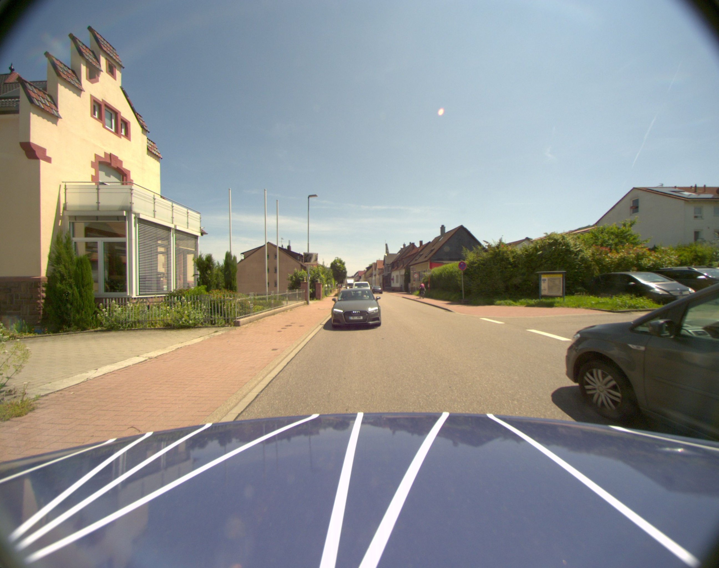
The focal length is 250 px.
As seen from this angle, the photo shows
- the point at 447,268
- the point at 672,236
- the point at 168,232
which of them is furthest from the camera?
the point at 672,236

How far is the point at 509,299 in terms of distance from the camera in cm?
1578

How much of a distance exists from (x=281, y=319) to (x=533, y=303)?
1333 cm

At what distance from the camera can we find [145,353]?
609 centimetres

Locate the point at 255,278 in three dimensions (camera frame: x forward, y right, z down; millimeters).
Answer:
(50761, -21204, -1686)

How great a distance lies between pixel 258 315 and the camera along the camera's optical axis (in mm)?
11550

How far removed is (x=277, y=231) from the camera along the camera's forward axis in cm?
1637

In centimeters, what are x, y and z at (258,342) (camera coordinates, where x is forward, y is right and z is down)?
(723, -293, 159)

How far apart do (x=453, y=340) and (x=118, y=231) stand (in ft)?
51.3

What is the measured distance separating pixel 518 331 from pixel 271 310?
11428mm

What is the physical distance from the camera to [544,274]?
13.5m

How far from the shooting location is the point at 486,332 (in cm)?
826

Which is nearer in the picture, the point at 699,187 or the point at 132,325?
the point at 132,325

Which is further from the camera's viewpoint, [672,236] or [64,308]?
[672,236]

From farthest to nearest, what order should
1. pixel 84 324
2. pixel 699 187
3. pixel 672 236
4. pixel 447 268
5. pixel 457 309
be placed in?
pixel 699 187 > pixel 672 236 > pixel 447 268 > pixel 457 309 > pixel 84 324

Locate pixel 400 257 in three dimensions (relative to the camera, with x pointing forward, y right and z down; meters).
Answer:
(59.59, 9.46, -6.99)

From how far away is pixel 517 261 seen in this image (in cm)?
1547

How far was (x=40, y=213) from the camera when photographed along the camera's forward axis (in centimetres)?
933

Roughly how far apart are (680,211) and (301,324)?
4546cm

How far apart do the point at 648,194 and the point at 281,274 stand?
57.1 m

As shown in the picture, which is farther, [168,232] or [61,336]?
[168,232]

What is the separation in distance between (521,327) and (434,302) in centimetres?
1191

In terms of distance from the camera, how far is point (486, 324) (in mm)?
10086
